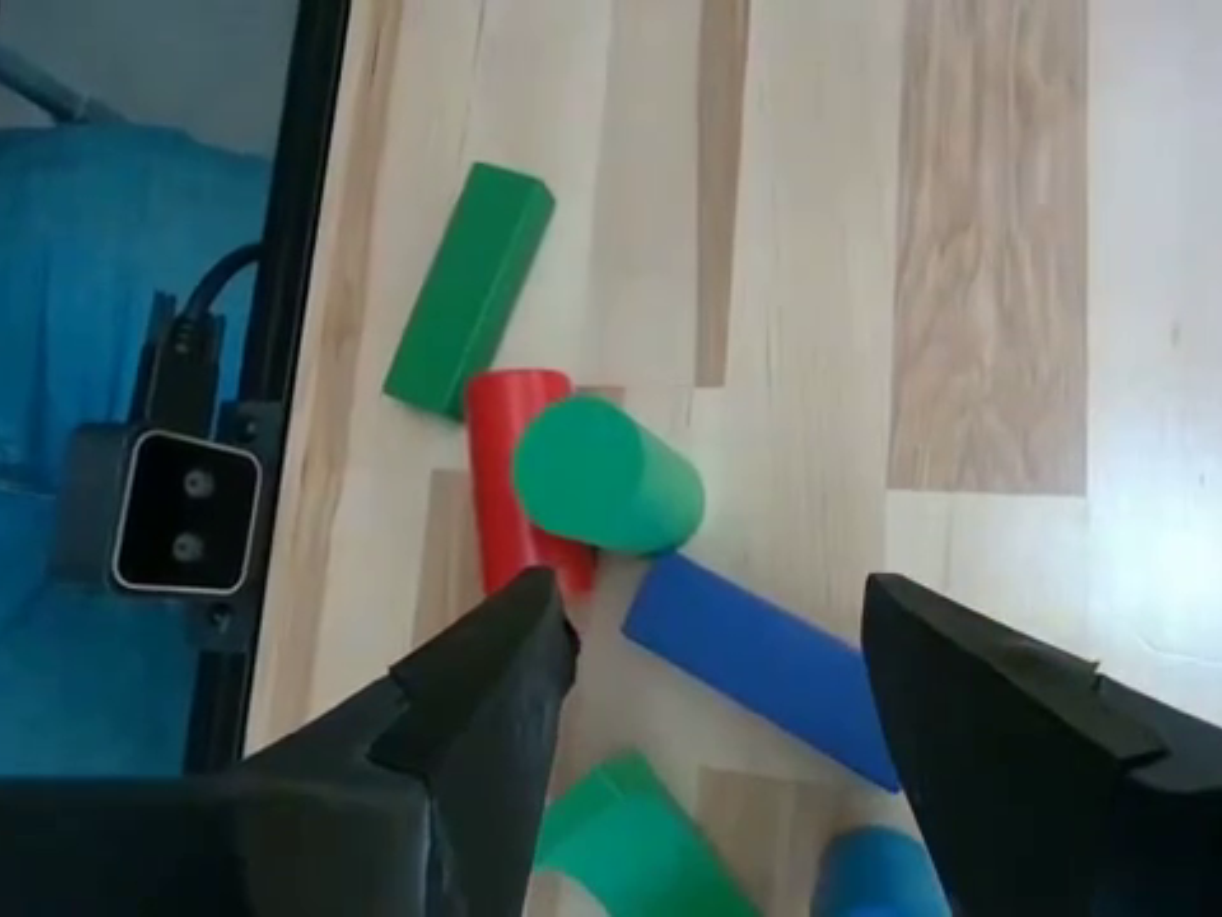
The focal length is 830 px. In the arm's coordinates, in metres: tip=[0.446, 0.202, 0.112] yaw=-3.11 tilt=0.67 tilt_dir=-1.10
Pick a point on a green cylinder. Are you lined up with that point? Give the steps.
Green cylinder: pixel (607, 477)
Spot straight below the gripper: (811, 631)
Error right in the image ≈ -0.034 m
Error up in the image ≈ 0.028 m
Image right, in the arm's axes = (cos(yaw), sin(yaw)) = (cos(-3.11), sin(-3.11)) = (-1.000, -0.032)
Image up, in the arm's axes = (-sin(yaw), cos(yaw)) = (0.032, -1.000)
Move = error right × image right + error up × image up = -0.034 × (-1.000, -0.032) + 0.028 × (0.032, -1.000) = (0.035, -0.027) m
New position = tip + move = (0.446, 0.202) + (0.035, -0.027) = (0.481, 0.175) m
Distance to move = √(0.035² + (-0.027)²) = 0.044 m
Lined up (within 0.02 m)? 0.044 ≥ 0.02, so no
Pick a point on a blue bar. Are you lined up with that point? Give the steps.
Blue bar: pixel (767, 668)
Spot straight below the gripper: (811, 631)
Error right in the image ≈ -0.011 m
Error up in the image ≈ -0.009 m
Image right, in the arm's axes = (cos(yaw), sin(yaw)) = (cos(-3.11), sin(-3.11)) = (-1.000, -0.032)
Image up, in the arm's axes = (-sin(yaw), cos(yaw)) = (0.032, -1.000)
Move = error right × image right + error up × image up = -0.011 × (-1.000, -0.032) + (-0.009) × (0.032, -1.000) = (0.011, 0.009) m
New position = tip + move = (0.446, 0.202) + (0.011, 0.009) = (0.457, 0.211) m
Distance to move = √(0.011² + 0.009²) = 0.014 m
Lined up (within 0.02 m)? 0.014 < 0.02, so yes
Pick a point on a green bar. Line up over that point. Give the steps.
Green bar: pixel (469, 289)
Spot straight below the gripper: (811, 631)
Error right in the image ≈ -0.092 m
Error up in the image ≈ 0.096 m
Image right, in the arm's axes = (cos(yaw), sin(yaw)) = (cos(-3.11), sin(-3.11)) = (-1.000, -0.032)
Image up, in the arm's axes = (-sin(yaw), cos(yaw)) = (0.032, -1.000)
Move = error right × image right + error up × image up = -0.092 × (-1.000, -0.032) + 0.096 × (0.032, -1.000) = (0.095, -0.093) m
New position = tip + move = (0.446, 0.202) + (0.095, -0.093) = (0.541, 0.109) m
Distance to move = √(0.095² + (-0.093)²) = 0.133 m
Lined up already (within 0.02 m)? 0.133 ≥ 0.02, so no
